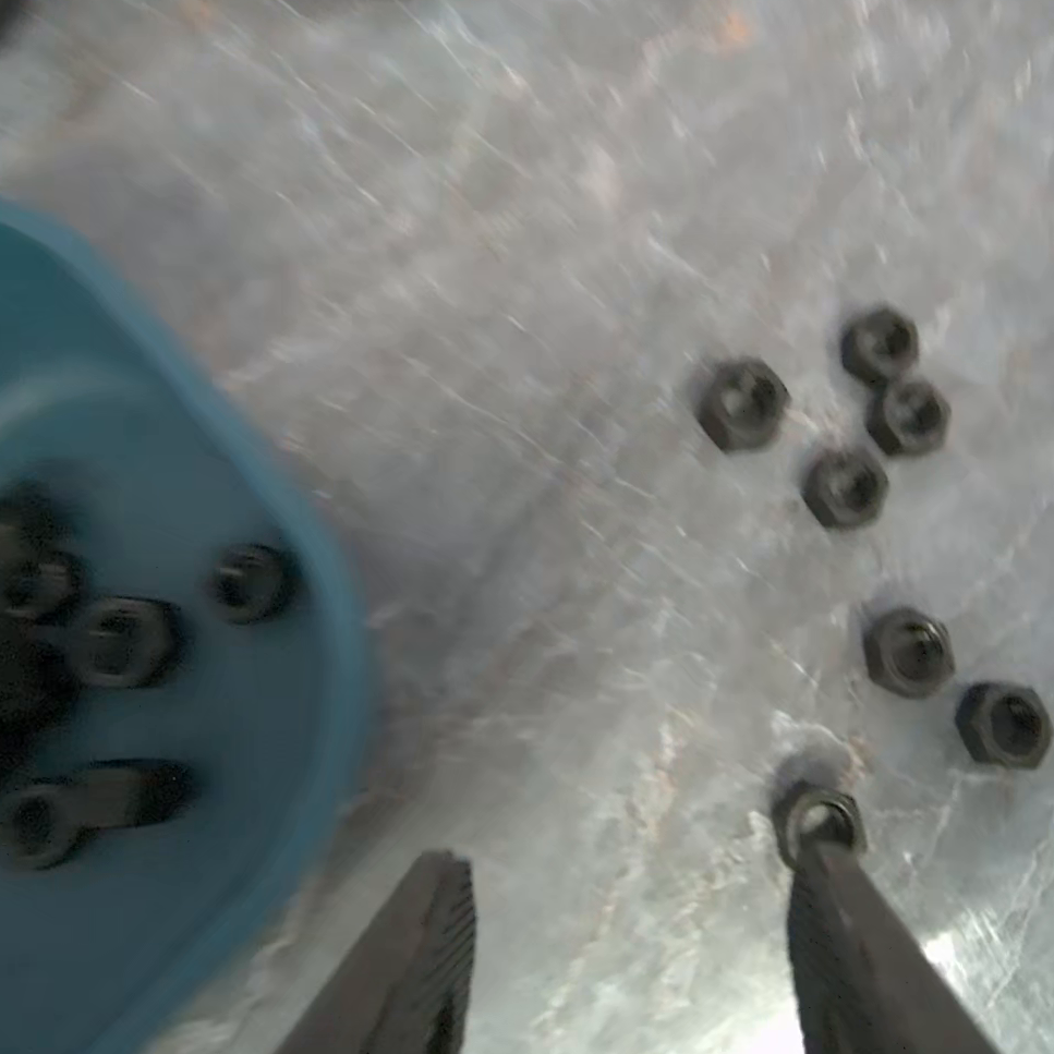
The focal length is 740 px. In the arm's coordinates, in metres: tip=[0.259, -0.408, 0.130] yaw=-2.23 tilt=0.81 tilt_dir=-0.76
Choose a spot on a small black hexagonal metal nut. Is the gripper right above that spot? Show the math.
Small black hexagonal metal nut: at (877, 347)
Going straight down, the gripper lands at: (577, 811)
Gap right in the image ≈ 0.092 m
Gap up in the image ≈ 0.127 m
Image right, in the arm's axes = (cos(yaw), sin(yaw)) = (cos(-2.23), sin(-2.23)) = (-0.612, -0.790)
Image up, in the arm's axes = (-sin(yaw), cos(yaw)) = (0.790, -0.612)
Move = gap right × image right + gap up × image up = 0.092 × (-0.612, -0.790) + 0.127 × (0.790, -0.612) = (0.044, -0.150) m
Goal = tip + move = (0.259, -0.408) + (0.044, -0.150) = (0.303, -0.558) m
Distance to move = √(0.044² + (-0.150)²) = 0.156 m
Lined up (within 0.02 m)? 0.156 ≥ 0.02, so no
